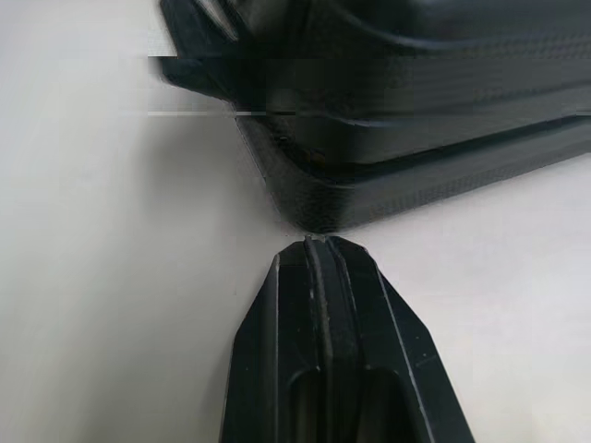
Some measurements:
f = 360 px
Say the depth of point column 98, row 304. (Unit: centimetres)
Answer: 8.8 cm
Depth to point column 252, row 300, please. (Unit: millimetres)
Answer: 90 mm
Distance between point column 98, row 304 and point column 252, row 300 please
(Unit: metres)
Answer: 0.037 m
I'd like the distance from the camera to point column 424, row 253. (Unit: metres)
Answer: 0.099 m
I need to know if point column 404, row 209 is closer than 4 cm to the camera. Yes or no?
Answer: No
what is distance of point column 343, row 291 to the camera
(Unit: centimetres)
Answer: 6.6 cm
